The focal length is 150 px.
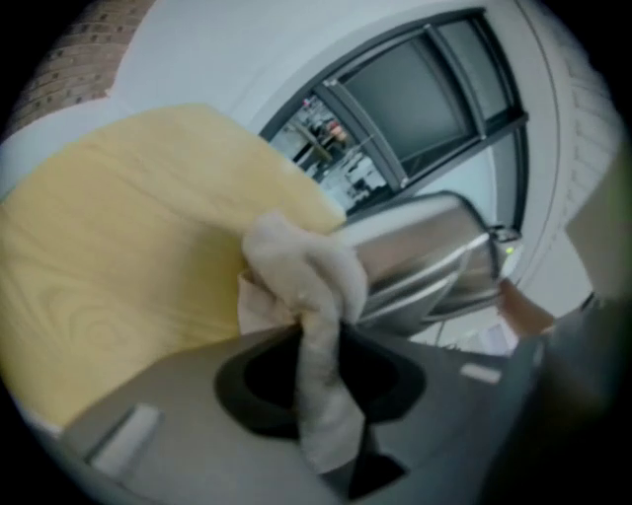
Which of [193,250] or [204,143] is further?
[204,143]

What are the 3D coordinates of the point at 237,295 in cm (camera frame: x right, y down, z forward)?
(-8.0, 4.4, 13.5)

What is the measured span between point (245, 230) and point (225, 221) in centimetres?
2.8

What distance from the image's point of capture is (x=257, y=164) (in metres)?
0.29

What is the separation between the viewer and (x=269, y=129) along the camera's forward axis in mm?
704

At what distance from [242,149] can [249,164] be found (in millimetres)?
56

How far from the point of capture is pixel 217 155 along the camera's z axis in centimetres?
20.7

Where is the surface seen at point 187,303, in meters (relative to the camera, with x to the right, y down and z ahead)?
(-0.110, 0.044, 0.098)

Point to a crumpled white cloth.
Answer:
(301, 286)

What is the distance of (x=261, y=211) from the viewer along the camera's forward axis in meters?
0.22

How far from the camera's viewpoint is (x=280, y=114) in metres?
0.64

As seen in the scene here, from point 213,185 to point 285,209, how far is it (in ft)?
0.44

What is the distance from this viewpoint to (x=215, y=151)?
0.21m

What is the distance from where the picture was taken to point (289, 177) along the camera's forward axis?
37.1 cm

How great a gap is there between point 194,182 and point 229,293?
155 millimetres

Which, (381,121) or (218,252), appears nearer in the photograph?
(218,252)

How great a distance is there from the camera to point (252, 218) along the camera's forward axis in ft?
0.67

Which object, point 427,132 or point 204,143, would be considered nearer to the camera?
point 204,143
